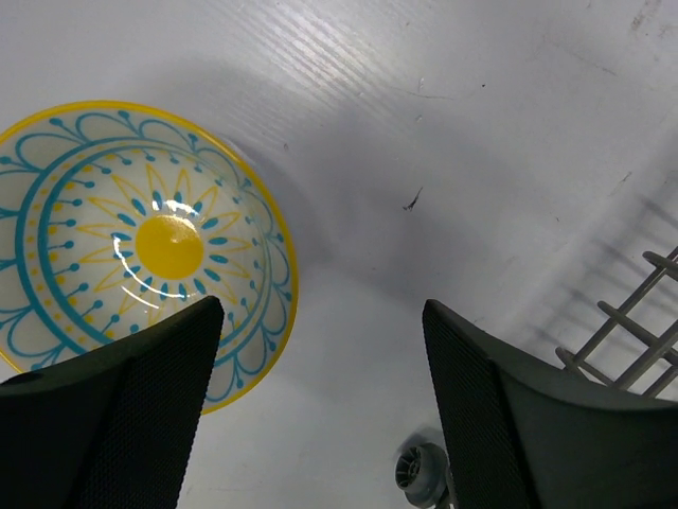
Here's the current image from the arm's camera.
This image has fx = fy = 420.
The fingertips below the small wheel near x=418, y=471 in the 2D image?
No
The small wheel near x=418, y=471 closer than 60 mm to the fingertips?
No
